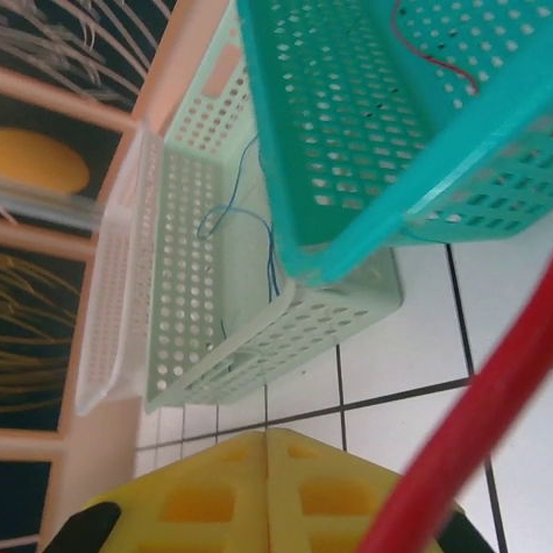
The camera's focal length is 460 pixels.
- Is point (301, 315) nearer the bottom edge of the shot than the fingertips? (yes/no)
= No.
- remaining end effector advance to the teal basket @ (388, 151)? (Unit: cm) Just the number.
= 17.8
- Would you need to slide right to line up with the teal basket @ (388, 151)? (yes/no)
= Yes.
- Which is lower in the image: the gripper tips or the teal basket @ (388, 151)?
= The gripper tips.
